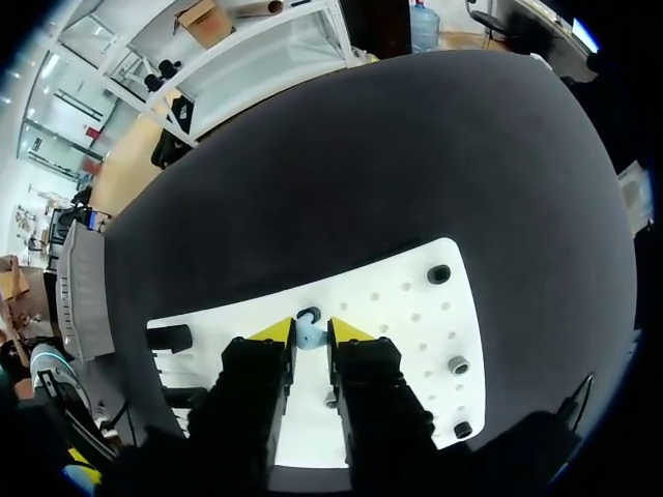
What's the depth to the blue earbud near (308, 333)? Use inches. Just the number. 4.2
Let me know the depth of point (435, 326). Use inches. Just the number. 4.4
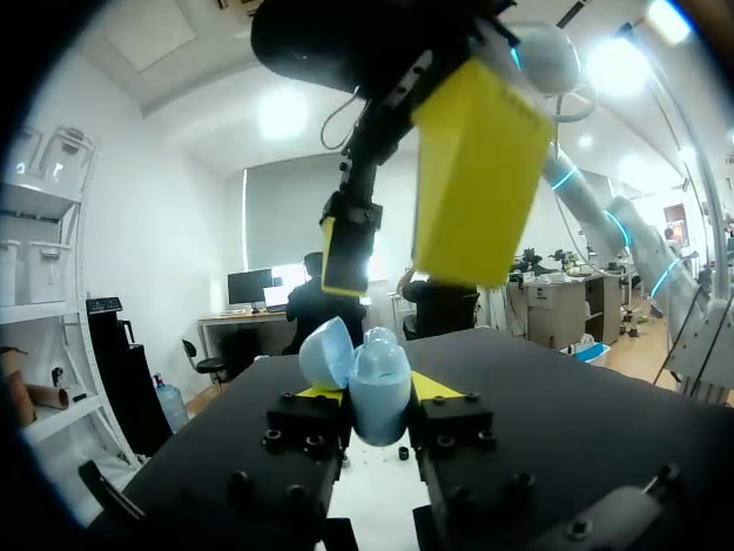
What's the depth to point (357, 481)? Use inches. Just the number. 6.7
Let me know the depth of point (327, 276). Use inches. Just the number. 4.6
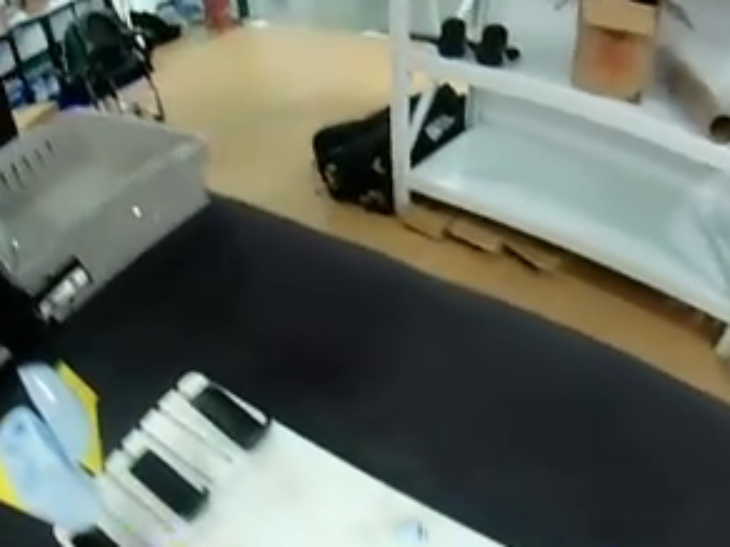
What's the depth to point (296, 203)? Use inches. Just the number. 74.4
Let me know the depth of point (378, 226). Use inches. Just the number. 68.6
